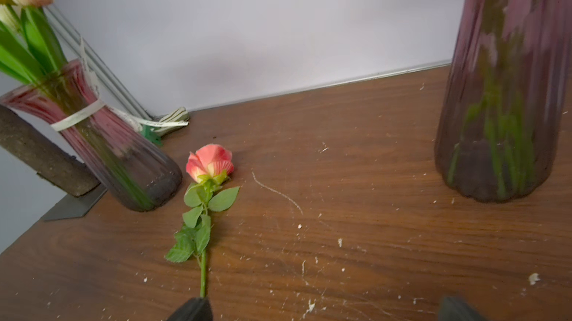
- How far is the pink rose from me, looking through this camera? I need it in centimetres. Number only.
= 40.4
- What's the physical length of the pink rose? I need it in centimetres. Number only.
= 7.5
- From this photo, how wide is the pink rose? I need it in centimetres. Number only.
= 5.1
